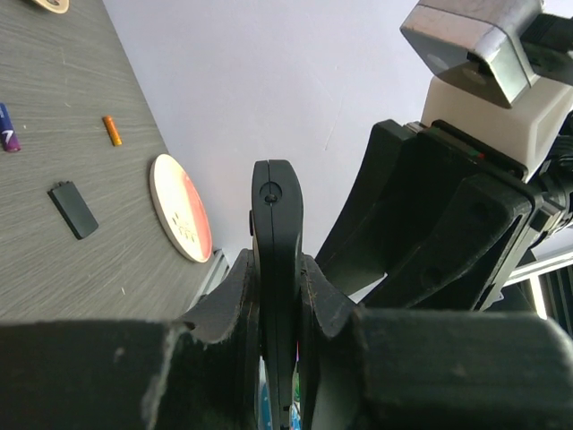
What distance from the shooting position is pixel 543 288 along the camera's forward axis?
3252 mm

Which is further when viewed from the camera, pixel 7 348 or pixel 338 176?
pixel 338 176

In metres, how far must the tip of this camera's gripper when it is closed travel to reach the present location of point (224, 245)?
0.69

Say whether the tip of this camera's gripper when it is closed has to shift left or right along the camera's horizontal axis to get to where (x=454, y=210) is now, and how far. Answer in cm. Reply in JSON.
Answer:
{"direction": "right", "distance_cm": 6.9}

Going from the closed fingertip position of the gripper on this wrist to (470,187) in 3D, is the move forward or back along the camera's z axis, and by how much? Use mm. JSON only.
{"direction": "back", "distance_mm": 19}

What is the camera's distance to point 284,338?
10.1 centimetres

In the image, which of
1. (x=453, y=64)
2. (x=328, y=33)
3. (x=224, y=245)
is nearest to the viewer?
(x=453, y=64)

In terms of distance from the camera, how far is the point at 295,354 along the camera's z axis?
0.349 feet

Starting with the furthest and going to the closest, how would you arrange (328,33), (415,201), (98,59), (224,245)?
(224,245) > (328,33) > (98,59) > (415,201)

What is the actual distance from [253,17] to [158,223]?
1.488ft

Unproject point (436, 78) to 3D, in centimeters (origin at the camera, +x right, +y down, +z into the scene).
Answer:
(6.7, -6.2, 15.7)

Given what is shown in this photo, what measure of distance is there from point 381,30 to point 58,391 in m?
0.81

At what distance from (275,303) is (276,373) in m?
0.03

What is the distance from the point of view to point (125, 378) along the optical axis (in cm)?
3.1

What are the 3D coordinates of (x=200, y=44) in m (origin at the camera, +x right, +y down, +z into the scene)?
(-0.176, -0.347, 0.703)

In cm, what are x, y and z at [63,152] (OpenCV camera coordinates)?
(-24.4, -7.0, 37.9)

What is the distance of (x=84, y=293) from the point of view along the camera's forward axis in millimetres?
336

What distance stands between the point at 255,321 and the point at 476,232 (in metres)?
0.09

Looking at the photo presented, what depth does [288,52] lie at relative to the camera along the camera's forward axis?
71.2 centimetres

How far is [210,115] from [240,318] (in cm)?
71.4

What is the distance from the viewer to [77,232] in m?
0.35

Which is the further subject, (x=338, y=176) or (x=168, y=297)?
(x=338, y=176)

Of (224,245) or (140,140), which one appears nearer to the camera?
(140,140)

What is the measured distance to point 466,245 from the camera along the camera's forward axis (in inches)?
5.24

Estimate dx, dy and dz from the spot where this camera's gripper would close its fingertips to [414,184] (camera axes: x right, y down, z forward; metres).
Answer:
(0.064, -0.034, 0.020)

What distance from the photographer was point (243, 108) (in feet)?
2.41

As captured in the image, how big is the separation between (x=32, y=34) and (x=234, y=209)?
0.47 metres
